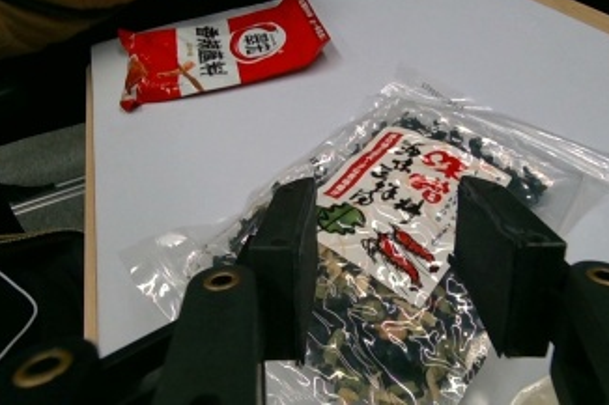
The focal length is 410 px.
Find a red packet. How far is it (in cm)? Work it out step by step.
Position in the image: (236, 51)
Endpoints: (127, 70), (320, 24)
Apparent span = √((320 − 127)² + (70 − 24)²) = 198 px
Actual span ≈ 20.3 cm
Depth = focal length × actual span / apparent span = 410 × 20.3 / 198 = 42.0 cm
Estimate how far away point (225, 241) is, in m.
0.250
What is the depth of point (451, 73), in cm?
39.0
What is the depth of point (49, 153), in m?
1.406
